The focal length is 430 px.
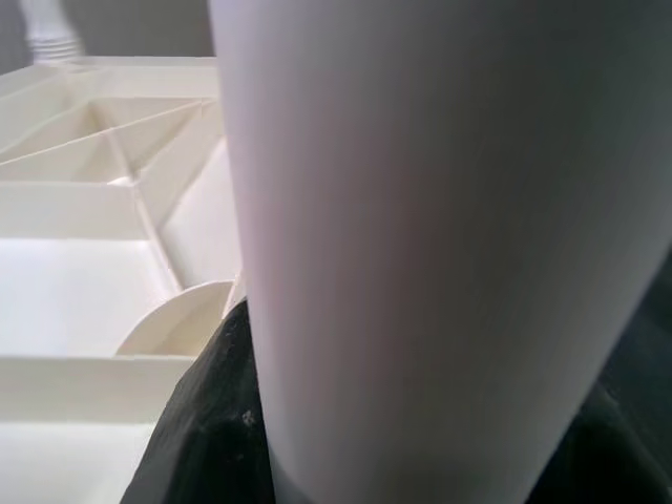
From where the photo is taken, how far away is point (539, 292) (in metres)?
0.05

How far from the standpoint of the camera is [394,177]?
0.132 ft

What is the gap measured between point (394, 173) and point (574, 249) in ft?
0.07

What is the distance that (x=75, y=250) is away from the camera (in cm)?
19.0

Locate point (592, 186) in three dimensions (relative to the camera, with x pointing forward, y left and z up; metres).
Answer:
(0.041, -0.025, 0.006)

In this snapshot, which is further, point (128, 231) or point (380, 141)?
point (128, 231)

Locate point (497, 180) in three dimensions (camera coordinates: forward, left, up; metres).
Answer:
(0.040, -0.015, 0.006)

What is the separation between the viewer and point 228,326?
0.07m

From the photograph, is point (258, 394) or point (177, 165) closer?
point (258, 394)

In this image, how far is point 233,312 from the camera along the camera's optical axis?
0.07 metres

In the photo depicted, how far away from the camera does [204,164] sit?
0.27 metres

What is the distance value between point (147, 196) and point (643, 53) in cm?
21.5

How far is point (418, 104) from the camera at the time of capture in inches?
1.46

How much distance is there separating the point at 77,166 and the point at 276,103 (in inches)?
9.61

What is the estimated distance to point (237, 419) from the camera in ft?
0.19

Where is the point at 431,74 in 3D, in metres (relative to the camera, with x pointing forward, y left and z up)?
(0.036, -0.008, 0.015)

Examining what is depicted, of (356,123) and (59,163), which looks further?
(59,163)

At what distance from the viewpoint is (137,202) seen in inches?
8.11

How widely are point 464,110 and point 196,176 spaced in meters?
0.24

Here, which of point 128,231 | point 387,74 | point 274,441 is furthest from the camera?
point 128,231

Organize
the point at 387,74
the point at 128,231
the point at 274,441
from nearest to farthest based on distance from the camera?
1. the point at 387,74
2. the point at 274,441
3. the point at 128,231

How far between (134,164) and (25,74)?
0.719ft

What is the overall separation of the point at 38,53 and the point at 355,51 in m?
0.48
